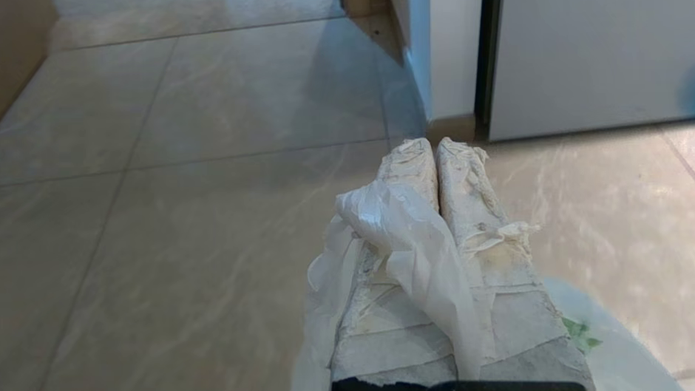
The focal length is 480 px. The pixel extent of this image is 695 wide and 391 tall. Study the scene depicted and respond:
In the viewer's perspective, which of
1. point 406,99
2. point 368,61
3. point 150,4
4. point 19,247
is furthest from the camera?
point 150,4

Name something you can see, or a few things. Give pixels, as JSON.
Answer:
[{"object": "trash bag", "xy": [419, 247]}]

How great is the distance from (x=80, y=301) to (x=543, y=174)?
0.933 m

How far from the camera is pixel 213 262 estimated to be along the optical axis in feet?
3.079

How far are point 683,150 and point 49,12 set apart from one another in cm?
197.3

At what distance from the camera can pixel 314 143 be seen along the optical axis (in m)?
1.138

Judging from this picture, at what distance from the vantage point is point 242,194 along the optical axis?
1.052 metres

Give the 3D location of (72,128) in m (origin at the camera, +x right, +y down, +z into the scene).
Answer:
(-0.714, -0.175, 1.299)

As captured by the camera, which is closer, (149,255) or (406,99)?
(149,255)

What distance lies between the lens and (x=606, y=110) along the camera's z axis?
0.981 metres

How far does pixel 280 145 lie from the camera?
114.9cm

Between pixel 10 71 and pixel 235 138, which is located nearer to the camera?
pixel 235 138

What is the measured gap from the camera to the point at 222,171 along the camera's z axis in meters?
1.113

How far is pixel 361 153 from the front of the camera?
1.093 m

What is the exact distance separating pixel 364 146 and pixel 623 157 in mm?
574

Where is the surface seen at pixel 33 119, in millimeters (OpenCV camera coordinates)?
(-839, -206, 1347)

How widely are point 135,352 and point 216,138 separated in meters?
0.541

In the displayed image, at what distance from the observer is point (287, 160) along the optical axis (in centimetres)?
110.9
